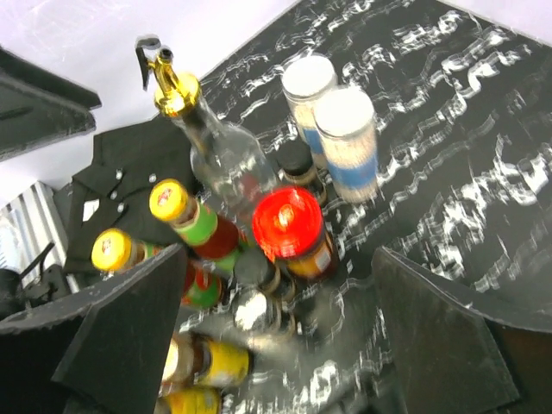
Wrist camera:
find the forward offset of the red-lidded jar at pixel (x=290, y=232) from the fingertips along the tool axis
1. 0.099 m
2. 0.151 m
1
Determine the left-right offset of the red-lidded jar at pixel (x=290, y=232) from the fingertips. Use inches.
0.5 in right
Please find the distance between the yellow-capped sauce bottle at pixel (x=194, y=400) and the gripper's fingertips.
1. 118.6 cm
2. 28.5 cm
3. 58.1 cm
2
